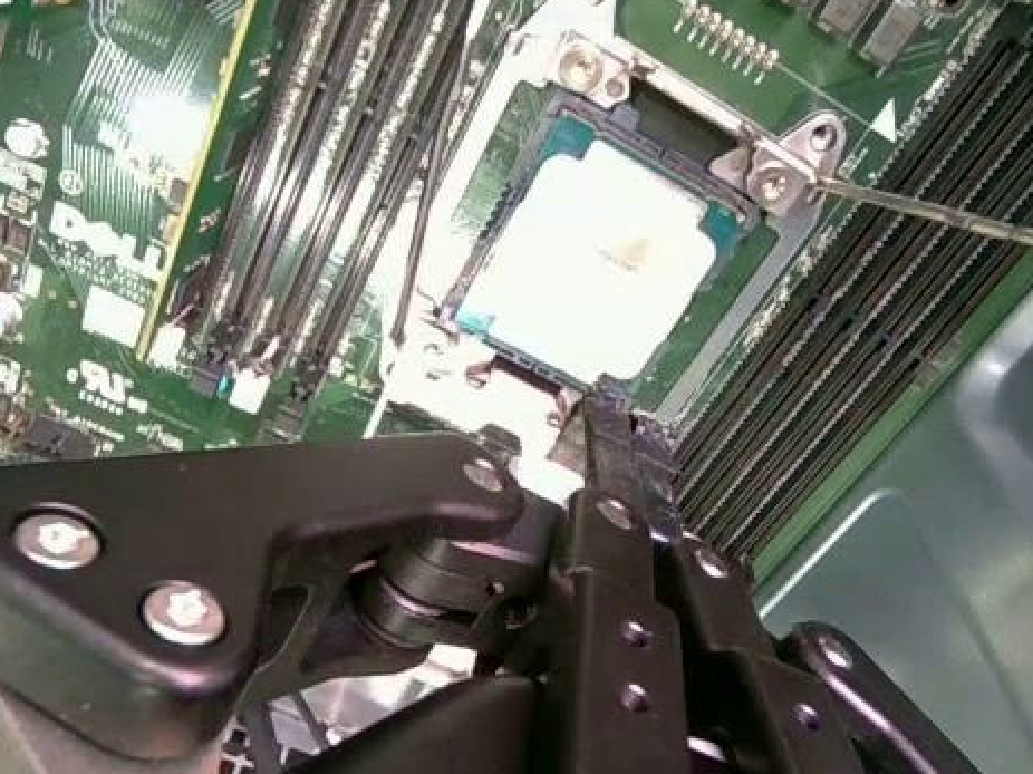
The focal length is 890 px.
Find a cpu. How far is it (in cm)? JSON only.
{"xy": [596, 257], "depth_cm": 19.2}
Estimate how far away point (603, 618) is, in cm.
9.2
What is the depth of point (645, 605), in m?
0.10
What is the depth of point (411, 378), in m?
0.22
